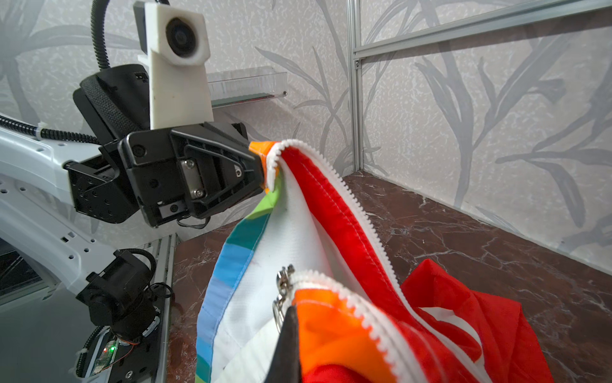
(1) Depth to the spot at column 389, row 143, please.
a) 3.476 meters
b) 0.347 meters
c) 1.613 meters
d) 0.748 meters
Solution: d
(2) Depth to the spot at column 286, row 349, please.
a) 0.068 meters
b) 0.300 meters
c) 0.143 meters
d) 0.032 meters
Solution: a
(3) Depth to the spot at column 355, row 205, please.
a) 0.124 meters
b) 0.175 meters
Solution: a
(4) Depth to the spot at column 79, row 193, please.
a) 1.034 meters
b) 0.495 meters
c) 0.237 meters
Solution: c
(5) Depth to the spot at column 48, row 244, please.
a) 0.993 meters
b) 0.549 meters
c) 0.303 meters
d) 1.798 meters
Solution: c
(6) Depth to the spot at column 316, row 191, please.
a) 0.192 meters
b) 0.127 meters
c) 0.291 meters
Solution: b
